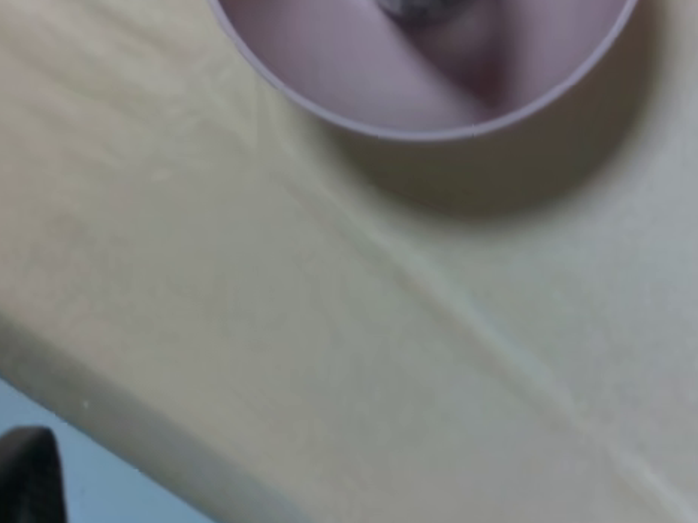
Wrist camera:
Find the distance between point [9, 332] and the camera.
Around 38.3 cm
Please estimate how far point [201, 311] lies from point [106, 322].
Around 3.9 cm
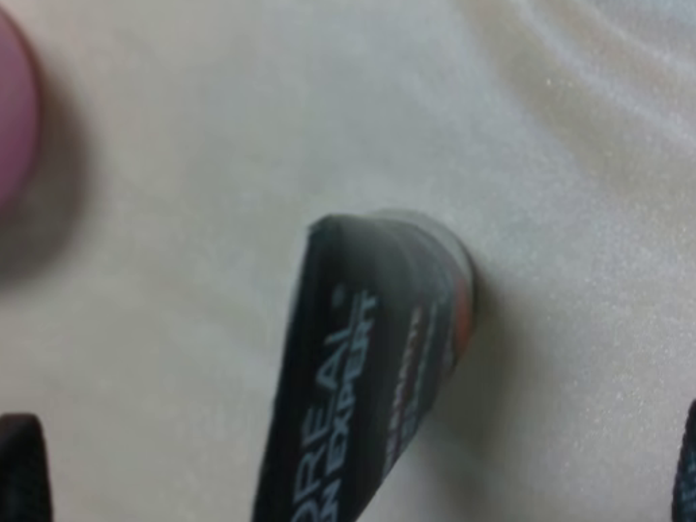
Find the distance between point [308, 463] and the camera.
Around 13.2 cm
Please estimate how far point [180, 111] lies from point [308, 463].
Around 14.4 cm
